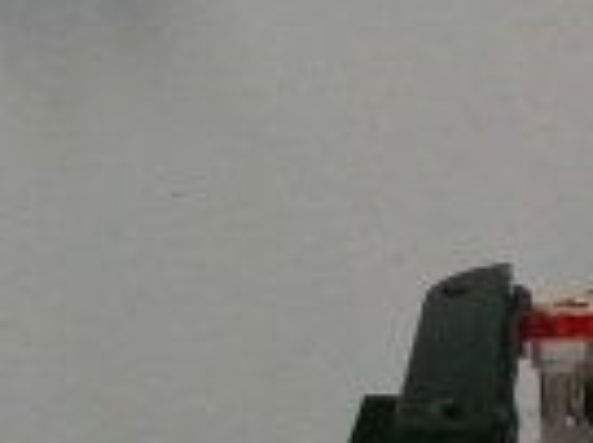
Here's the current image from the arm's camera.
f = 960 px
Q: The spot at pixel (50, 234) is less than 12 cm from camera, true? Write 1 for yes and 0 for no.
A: 0
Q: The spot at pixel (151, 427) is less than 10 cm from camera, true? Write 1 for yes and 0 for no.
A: 0
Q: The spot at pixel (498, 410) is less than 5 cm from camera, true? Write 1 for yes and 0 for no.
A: 0
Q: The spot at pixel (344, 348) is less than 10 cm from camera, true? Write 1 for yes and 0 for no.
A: 0
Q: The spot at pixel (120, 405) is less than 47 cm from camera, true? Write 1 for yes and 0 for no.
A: 1
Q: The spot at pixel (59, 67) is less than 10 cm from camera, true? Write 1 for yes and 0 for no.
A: 0
